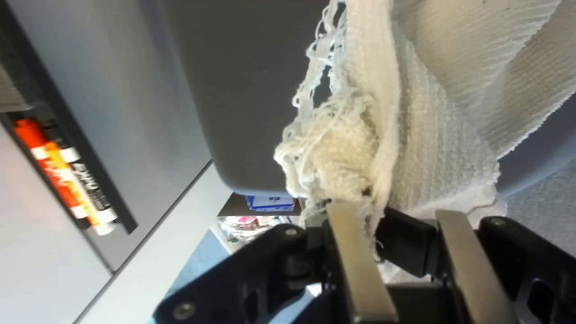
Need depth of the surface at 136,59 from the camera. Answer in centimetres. Approximately 50.8 cm.
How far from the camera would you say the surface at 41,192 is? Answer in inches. Approximately 15.5 in.
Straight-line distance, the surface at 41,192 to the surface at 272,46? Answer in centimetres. Approximately 32.3 cm.
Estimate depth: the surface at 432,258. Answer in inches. Approximately 3.8 in.
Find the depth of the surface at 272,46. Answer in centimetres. Approximately 37.8 cm.
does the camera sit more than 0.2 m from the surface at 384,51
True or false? False.
